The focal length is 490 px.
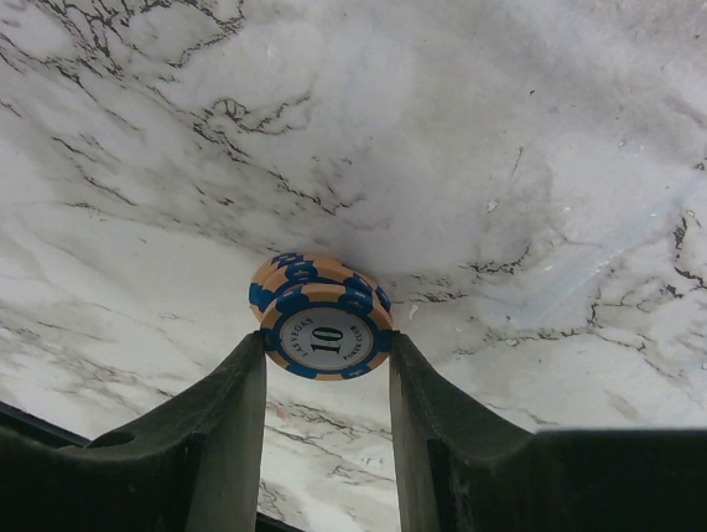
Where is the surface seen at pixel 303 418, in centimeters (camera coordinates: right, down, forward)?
(-2.2, 6.7, 21.0)

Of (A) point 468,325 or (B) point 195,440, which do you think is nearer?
(B) point 195,440

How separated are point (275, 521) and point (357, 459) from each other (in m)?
0.088

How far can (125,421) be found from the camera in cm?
23.2

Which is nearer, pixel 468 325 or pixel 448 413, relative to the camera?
pixel 448 413

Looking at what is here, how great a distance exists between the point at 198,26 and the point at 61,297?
122 mm

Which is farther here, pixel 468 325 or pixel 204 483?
pixel 468 325

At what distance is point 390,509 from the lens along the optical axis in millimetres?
245

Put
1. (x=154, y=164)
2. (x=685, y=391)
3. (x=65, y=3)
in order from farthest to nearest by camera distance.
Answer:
(x=685, y=391)
(x=154, y=164)
(x=65, y=3)

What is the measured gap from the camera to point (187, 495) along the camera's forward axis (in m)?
0.069

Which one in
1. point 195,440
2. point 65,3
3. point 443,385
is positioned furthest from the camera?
point 65,3

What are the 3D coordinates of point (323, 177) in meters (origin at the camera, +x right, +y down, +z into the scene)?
(-0.009, -0.025, 0.142)

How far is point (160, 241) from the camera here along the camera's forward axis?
0.164m

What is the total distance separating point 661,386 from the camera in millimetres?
170

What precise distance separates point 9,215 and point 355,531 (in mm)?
226

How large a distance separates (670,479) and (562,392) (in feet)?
0.531

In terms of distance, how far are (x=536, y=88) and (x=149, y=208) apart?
0.119 metres

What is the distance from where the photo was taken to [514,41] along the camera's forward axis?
114mm

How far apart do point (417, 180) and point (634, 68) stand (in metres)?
0.058

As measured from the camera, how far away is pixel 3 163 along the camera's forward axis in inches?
6.06

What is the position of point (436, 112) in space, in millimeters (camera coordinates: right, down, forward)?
(21, -40, 126)

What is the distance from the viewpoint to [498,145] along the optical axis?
129 mm

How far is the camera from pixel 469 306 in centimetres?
16.2
